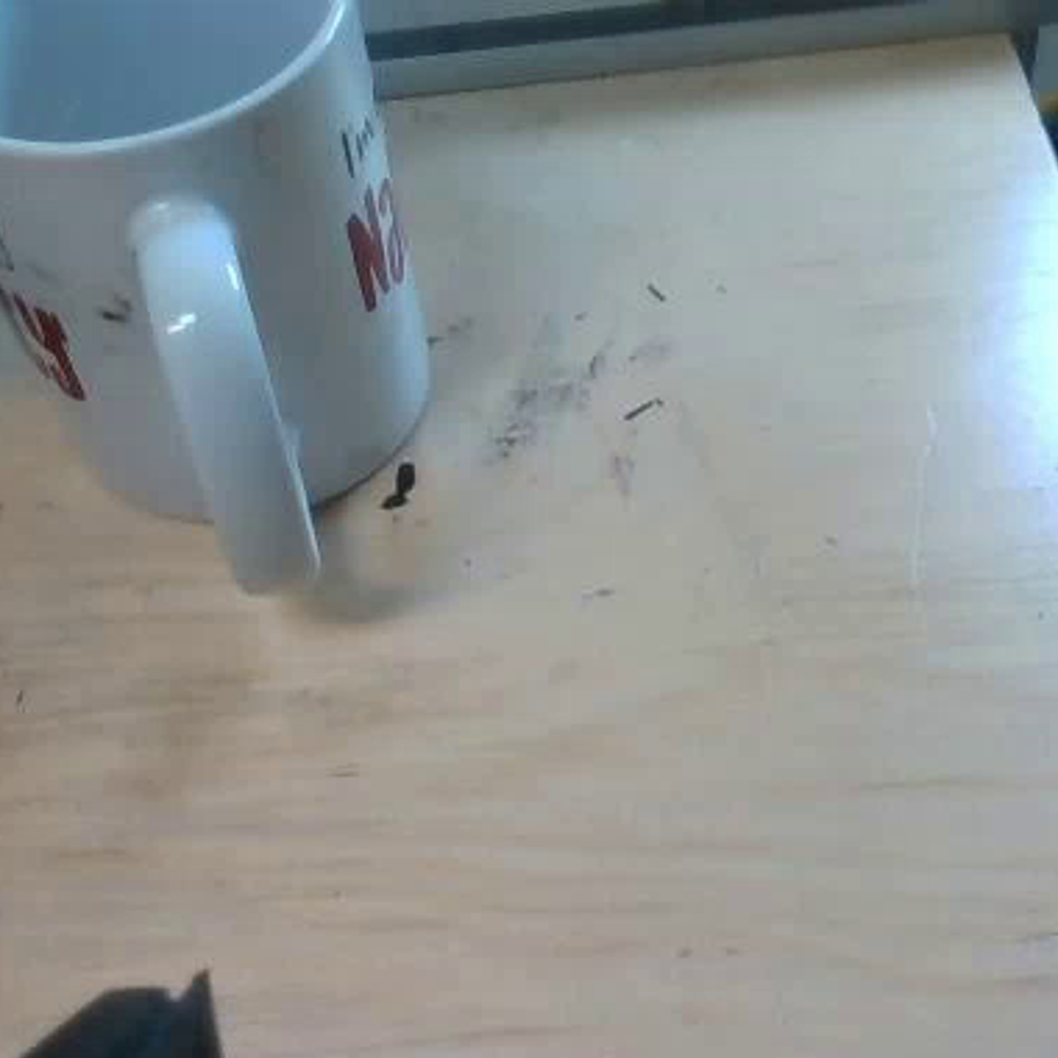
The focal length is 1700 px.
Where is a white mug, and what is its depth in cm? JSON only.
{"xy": [165, 168], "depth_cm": 29.1}
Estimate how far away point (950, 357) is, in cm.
38.6
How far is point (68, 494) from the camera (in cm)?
37.2
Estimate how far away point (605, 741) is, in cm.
32.9
